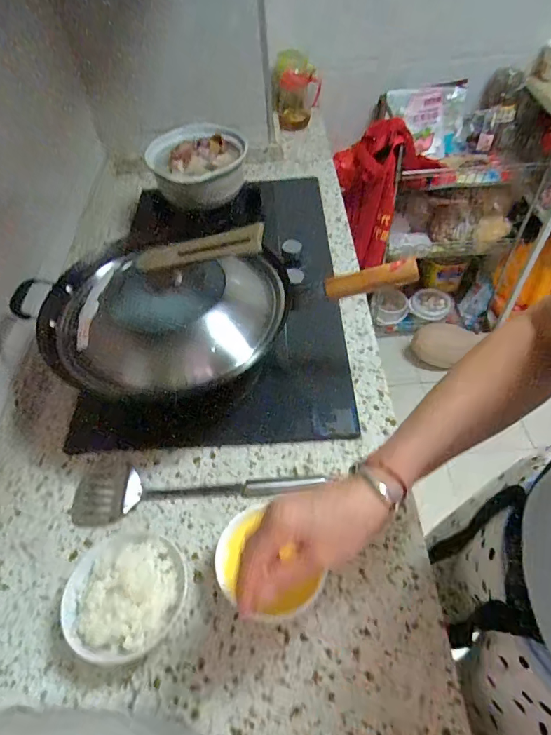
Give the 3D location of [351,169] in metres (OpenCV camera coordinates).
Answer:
(0.223, -0.582, 1.290)

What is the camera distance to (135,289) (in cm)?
60.7

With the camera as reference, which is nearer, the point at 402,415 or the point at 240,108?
the point at 240,108

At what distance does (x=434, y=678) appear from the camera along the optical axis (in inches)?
18.36

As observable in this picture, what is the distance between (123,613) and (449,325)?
1.481 m

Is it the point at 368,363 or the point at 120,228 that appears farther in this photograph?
the point at 120,228

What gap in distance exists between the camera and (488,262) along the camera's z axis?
5.337 ft

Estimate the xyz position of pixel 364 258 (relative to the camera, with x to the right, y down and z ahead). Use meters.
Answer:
(0.293, -0.360, 1.450)

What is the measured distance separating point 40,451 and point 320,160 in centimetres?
94.2

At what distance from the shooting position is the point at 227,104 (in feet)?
3.874

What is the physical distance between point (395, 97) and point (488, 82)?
0.287m

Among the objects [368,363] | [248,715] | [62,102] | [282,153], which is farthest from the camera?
[282,153]

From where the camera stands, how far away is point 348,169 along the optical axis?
129.8 cm

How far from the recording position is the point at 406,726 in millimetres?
442

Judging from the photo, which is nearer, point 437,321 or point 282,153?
point 282,153

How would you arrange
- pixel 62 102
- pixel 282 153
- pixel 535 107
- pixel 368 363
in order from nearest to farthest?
pixel 368 363
pixel 62 102
pixel 282 153
pixel 535 107

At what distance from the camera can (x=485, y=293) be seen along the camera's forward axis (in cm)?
171.4

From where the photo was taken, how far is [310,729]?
0.445m

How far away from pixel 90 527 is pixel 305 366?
379 mm

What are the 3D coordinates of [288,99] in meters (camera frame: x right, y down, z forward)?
(0.038, -0.788, 1.291)

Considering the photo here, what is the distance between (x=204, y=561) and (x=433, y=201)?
1.288 metres

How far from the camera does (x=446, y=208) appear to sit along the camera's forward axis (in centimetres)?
141.5

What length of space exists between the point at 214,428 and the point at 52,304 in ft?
0.992
